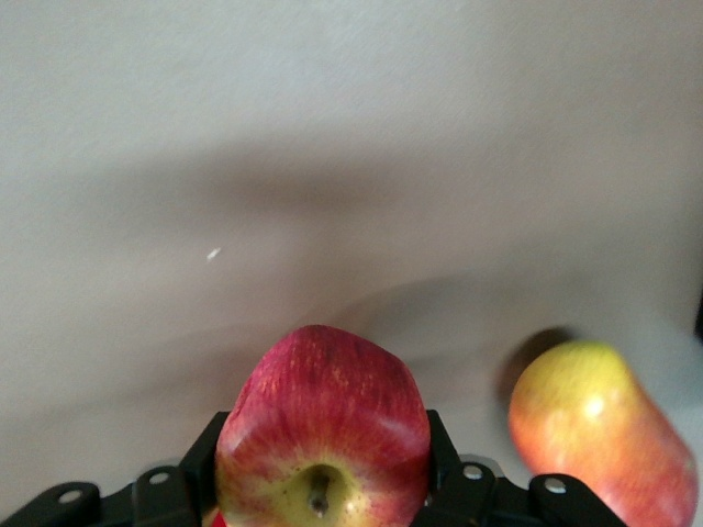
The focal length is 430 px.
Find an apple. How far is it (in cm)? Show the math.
Position in the image: (323, 423)
Endpoints: (223, 425), (428, 425)
Apparent size = 428 - 223 = 205 px
Physical size ≈ 6.1 cm
Distance from the camera = focal length * physical size / apparent size = 430 * 6.1 / 205 = 12.8 cm
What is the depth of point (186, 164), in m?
0.154
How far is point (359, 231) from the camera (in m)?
0.172
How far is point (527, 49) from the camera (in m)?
0.156
